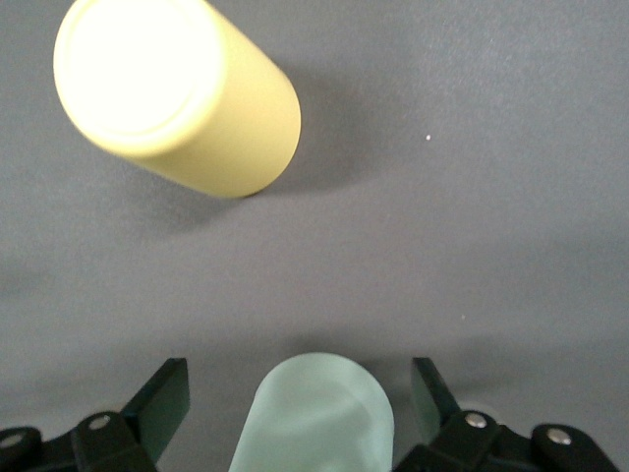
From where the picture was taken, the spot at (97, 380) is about 21.3 cm away.
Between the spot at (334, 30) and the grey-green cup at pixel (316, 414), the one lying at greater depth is the spot at (334, 30).
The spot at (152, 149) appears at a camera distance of 11.8 cm.
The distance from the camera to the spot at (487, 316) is 19.1 cm.
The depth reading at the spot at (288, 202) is 19.7 cm.
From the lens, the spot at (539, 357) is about 19.0 cm away.
